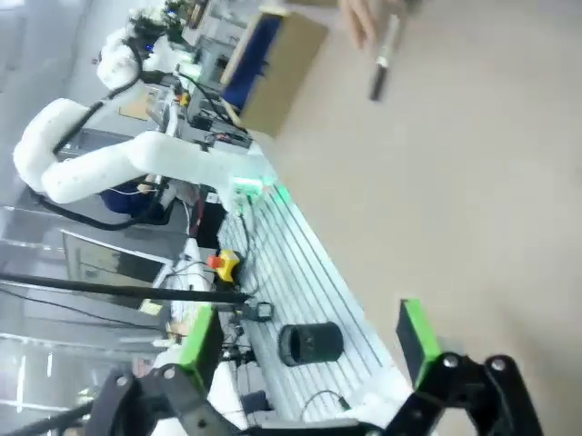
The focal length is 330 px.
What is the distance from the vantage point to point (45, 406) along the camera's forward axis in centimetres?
196.2

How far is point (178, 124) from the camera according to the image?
2.340 metres

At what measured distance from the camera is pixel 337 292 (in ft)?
2.047

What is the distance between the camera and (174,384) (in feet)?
0.295

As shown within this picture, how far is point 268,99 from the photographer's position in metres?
0.576

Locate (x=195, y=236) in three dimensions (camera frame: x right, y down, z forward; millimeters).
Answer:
(-724, 89, 2401)

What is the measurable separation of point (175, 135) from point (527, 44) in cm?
247.6

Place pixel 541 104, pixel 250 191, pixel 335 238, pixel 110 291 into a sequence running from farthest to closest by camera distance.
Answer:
1. pixel 250 191
2. pixel 110 291
3. pixel 335 238
4. pixel 541 104

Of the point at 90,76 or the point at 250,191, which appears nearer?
the point at 250,191

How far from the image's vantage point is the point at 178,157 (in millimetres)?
822

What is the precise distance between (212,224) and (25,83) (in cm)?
276.5

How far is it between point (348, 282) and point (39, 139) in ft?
2.644

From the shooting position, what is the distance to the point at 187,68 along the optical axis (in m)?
2.098

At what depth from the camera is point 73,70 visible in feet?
13.821

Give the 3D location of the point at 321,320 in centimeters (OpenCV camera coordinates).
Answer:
(6.2, 19.5, 65.0)

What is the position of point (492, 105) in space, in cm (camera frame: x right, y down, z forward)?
(19.5, -11.5, 26.2)

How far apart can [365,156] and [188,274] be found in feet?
2.788

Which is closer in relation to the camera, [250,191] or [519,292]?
[519,292]

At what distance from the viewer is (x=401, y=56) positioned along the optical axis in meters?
0.372

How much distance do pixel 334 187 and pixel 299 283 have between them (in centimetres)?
33.8

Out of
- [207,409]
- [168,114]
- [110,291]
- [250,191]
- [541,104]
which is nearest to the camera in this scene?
[207,409]

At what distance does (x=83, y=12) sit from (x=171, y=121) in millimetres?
3555

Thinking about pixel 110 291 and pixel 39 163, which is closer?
pixel 110 291
